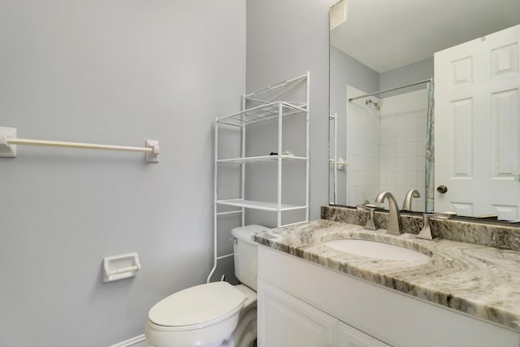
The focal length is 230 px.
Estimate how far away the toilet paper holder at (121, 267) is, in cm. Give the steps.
Edges: (102, 270), (140, 263)
True size ≈ 21.6 cm
Size in pixels = √((140 − 102)² + (270 − 263)²) = 39 px
Depth = focal length × true size ÷ size in pixels = 230 × 21.6 ÷ 39 = 127.4 cm
